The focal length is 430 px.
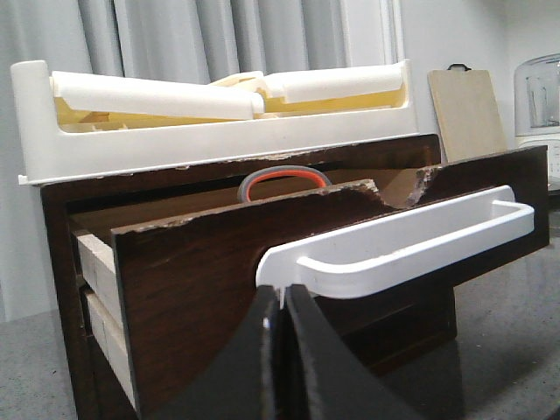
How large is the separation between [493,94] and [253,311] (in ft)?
4.857

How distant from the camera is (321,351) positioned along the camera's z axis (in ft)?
0.262

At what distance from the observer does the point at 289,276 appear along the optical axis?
0.195 meters

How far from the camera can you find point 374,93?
38.5cm

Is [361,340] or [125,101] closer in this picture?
[125,101]

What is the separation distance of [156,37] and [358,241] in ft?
2.429

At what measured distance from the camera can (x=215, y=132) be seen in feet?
0.995

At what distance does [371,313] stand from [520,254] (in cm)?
14.9

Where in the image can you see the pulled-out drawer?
(210, 279)

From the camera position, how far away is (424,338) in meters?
0.413

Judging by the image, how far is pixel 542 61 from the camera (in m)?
1.199

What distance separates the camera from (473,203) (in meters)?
0.269

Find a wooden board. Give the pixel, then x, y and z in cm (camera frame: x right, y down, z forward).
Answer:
(467, 112), at (55.1, -23.5, 127.7)

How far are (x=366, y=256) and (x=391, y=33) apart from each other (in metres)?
1.046

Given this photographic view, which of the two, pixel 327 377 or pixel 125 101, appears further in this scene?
pixel 125 101

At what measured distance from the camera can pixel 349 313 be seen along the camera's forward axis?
0.220 meters

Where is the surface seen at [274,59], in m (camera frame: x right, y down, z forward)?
(-0.014, -0.311, 1.007)

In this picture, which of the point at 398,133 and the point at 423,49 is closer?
the point at 398,133

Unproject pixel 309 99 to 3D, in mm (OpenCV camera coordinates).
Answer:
(23, -75, 349)

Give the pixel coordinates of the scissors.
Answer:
(285, 178)
